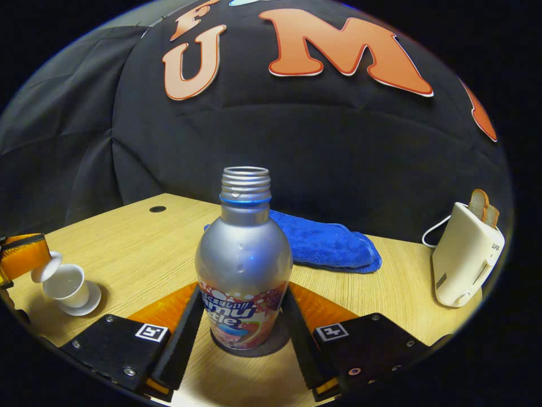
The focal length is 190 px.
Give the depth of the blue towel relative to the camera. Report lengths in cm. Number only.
29.7

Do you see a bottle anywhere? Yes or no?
yes

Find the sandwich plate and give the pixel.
sandwich plate not visible

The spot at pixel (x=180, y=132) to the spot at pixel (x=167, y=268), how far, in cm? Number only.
39.9

